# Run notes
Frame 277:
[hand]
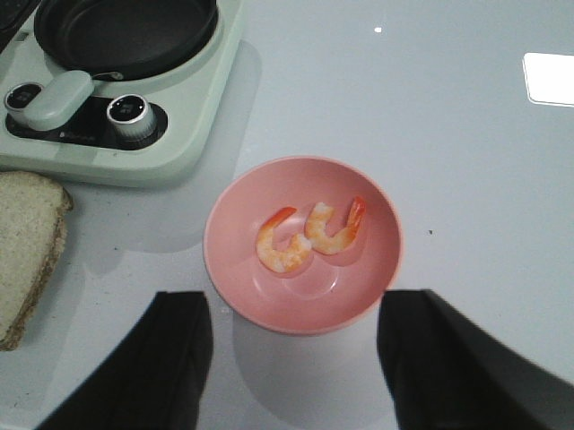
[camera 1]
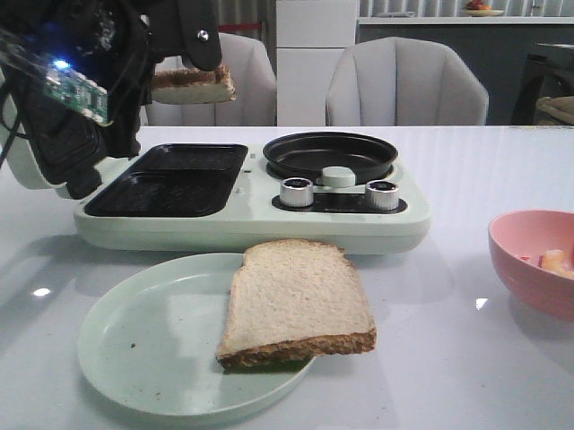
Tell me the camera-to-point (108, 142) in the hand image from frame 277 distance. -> 34.6 cm
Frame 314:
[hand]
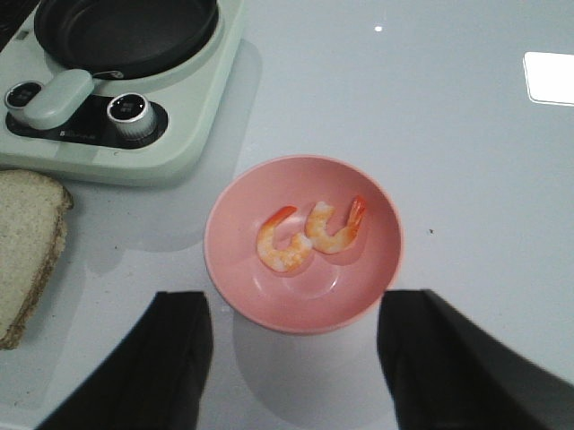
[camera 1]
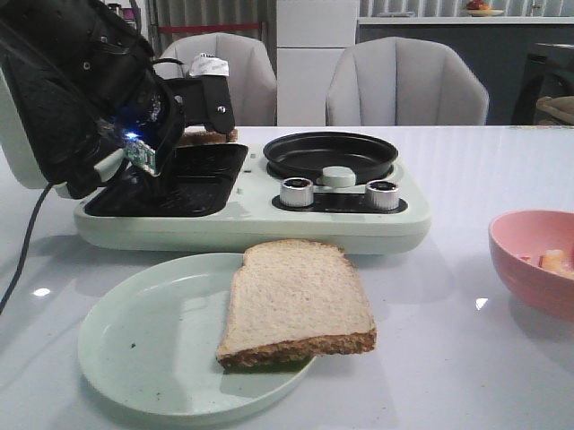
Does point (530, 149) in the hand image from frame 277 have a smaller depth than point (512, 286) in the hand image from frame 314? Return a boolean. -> false
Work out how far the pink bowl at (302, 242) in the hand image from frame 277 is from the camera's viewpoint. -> 34.3 cm
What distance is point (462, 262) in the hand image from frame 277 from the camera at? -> 34.5 cm
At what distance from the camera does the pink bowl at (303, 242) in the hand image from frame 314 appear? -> 34.3 cm
